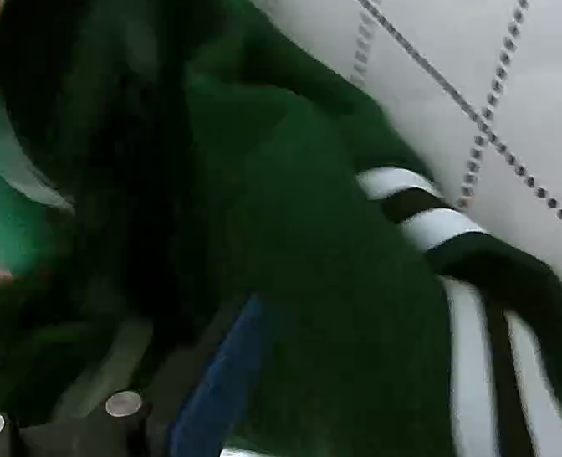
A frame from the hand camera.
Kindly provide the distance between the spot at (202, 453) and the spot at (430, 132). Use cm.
approximately 15.8 cm
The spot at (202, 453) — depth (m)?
approximately 0.083 m
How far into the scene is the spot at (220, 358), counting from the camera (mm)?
approximately 95 mm
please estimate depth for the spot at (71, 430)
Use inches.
approximately 3.2 in
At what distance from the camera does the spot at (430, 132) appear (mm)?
approximately 198 mm
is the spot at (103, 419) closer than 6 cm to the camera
no
